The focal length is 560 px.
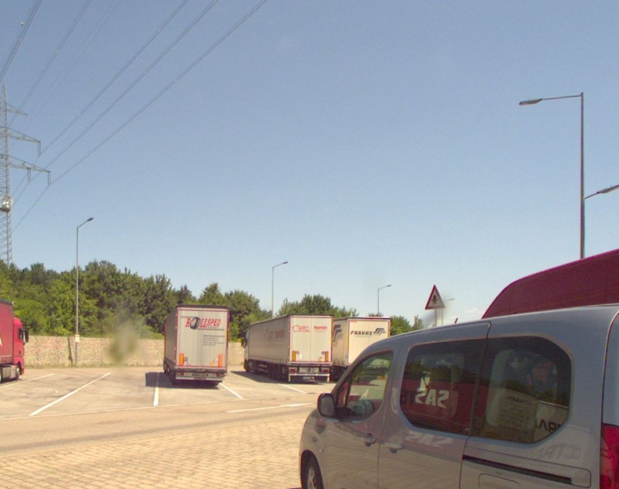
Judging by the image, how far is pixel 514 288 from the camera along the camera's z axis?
7.69m

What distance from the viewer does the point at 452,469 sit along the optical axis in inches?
120

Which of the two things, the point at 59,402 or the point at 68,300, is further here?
the point at 68,300

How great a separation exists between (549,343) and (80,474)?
528cm

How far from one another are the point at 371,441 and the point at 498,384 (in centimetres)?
110

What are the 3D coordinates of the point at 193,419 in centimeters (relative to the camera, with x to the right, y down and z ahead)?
(-286, 422, 1333)

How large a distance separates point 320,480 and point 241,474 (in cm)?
184

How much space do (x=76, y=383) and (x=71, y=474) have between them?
22.0 m

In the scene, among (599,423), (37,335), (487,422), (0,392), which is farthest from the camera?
(37,335)

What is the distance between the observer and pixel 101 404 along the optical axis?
673 inches

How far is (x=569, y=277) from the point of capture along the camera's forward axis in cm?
667

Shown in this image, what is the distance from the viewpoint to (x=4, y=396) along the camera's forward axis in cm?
1769

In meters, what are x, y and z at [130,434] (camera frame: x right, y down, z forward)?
(-3.43, 3.57, 10.04)

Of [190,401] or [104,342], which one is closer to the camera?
[190,401]

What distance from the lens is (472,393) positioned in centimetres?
310

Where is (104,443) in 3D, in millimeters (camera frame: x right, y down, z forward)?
(-3175, 3022, 7959)

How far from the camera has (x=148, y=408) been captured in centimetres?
1651

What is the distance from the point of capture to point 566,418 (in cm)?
250

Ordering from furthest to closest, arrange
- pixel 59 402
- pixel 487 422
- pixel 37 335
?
pixel 37 335, pixel 59 402, pixel 487 422

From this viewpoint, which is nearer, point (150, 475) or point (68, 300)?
point (150, 475)

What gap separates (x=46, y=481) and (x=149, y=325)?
5375cm

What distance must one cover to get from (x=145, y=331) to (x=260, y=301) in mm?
21761

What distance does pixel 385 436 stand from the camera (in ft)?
12.4
